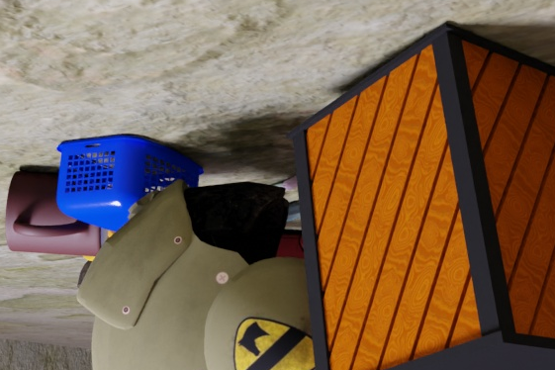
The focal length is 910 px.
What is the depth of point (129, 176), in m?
0.725
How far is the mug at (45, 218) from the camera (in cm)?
81.0
